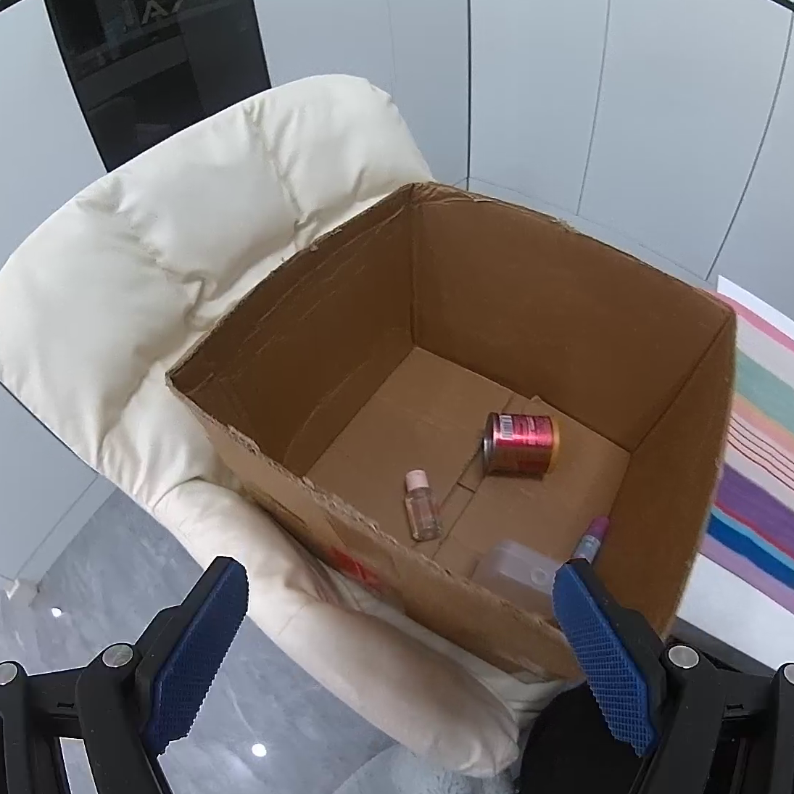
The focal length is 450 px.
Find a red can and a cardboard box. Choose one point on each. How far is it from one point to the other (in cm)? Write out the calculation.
Red can: pixel (520, 444), depth ≈ 38.5 cm
Cardboard box: pixel (367, 362), depth ≈ 45.8 cm
Offset in the image plane ≈ 16.4 cm
Depth offset = 45.8 - 38.5 = 7.3 cm
Distance = √(offset in the image plane² + depth offset²) = √(16.4² + 7.3²) = 18.0 cm
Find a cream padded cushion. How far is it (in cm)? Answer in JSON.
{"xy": [89, 313], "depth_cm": 28.1}
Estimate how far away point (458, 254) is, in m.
0.38
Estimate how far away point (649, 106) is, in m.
0.79
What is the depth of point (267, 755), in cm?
64.7
